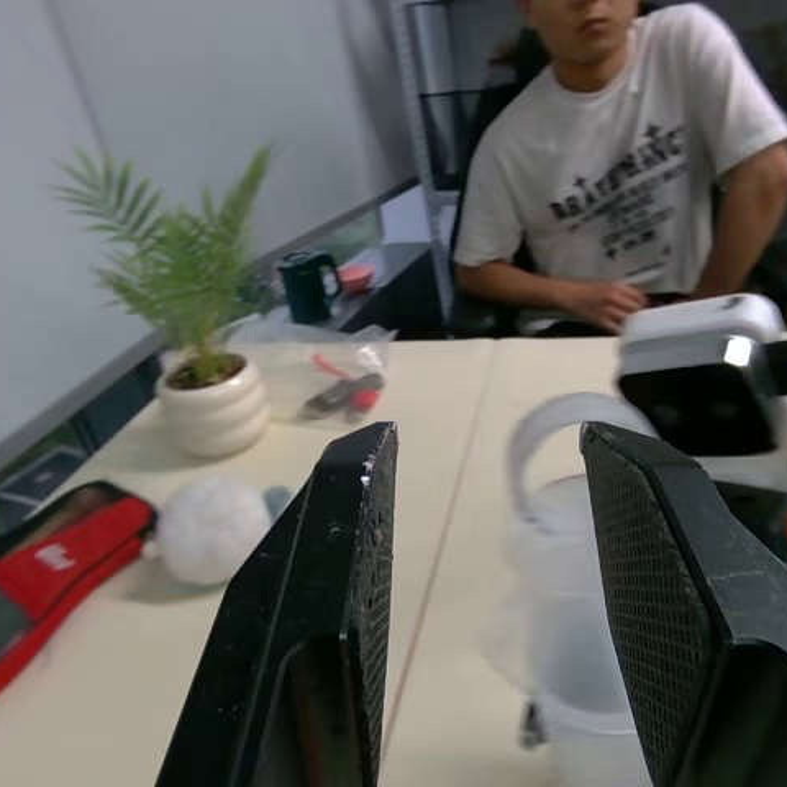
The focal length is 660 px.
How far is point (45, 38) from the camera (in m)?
0.825
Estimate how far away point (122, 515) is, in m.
0.521
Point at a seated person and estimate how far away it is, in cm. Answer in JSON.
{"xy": [625, 156], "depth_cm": 100.9}
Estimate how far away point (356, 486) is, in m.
0.076
